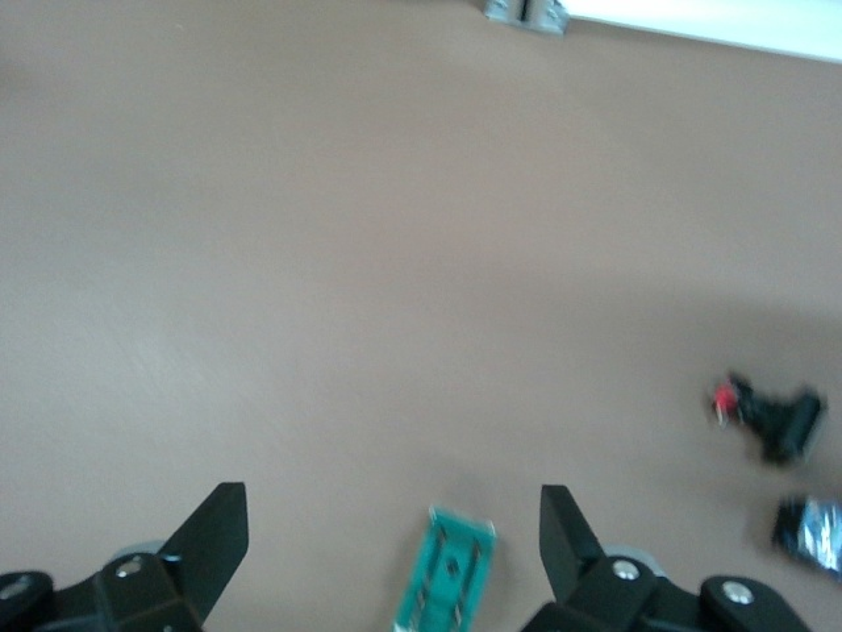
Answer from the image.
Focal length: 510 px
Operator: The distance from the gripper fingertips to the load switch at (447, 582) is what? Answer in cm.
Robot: It measures 14.6 cm.
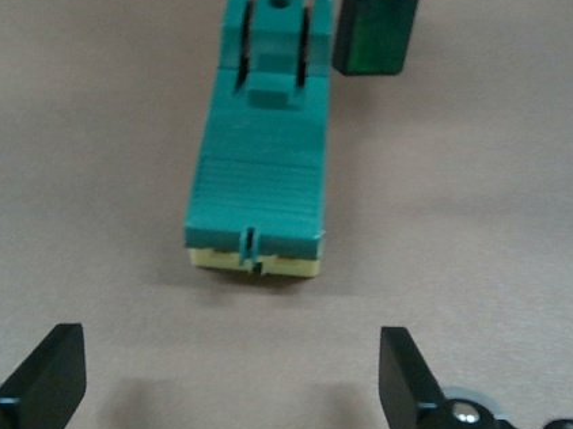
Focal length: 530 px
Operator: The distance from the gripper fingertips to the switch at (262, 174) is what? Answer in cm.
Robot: It measures 5.8 cm.
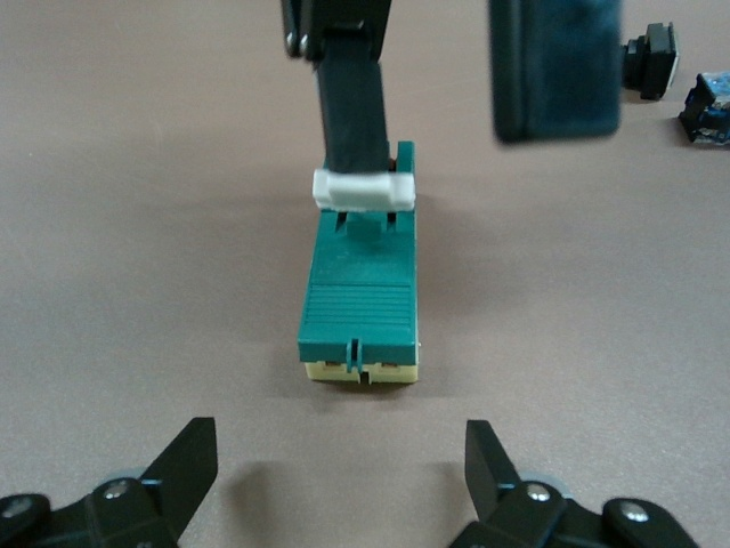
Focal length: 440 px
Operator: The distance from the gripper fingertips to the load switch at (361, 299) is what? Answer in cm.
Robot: It measures 5.5 cm.
